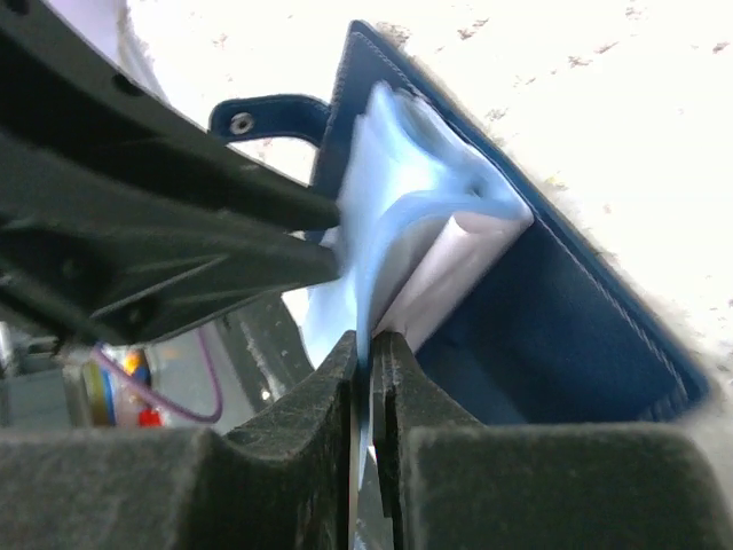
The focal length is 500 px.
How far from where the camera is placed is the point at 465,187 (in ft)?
0.456

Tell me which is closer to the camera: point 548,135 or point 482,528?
point 482,528

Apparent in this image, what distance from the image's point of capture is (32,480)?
3.3 cm

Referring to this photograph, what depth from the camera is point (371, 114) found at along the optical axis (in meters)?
0.173

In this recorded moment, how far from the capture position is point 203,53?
13.76 inches

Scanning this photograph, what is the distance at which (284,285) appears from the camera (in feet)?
0.566

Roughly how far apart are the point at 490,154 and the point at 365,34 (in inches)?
2.98

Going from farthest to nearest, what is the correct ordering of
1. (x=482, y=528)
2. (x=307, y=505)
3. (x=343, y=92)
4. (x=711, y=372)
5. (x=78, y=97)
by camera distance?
(x=343, y=92), (x=78, y=97), (x=711, y=372), (x=307, y=505), (x=482, y=528)

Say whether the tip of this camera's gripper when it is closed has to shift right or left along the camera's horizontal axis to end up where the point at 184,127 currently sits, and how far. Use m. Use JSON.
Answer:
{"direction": "left", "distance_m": 0.060}

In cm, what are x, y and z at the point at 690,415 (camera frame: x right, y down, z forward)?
(7.3, 3.2, 10.6)

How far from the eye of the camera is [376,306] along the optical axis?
0.142m

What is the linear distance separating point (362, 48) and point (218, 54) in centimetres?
18.1

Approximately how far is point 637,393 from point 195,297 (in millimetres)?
140

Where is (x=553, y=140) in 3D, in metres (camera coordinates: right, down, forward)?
(0.048, -0.035, 0.126)

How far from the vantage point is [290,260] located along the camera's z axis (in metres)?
0.160

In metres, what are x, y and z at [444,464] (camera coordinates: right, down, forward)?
(0.006, 0.013, 0.035)

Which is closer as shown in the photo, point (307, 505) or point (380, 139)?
point (307, 505)

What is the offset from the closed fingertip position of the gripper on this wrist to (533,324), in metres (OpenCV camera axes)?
(0.045, -0.005, -0.012)

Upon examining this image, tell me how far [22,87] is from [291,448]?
0.460 feet

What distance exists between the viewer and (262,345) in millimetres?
346

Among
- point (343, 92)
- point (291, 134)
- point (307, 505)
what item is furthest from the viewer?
point (291, 134)

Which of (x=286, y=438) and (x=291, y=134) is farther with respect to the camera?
(x=291, y=134)

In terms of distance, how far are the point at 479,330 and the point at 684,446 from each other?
0.124m

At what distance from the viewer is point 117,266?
16.1 centimetres

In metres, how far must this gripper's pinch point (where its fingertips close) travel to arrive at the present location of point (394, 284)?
0.020

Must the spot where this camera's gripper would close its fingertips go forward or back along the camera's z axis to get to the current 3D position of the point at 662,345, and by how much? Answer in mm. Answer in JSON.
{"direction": "back", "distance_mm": 42}

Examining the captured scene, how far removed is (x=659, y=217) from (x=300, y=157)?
0.181 m
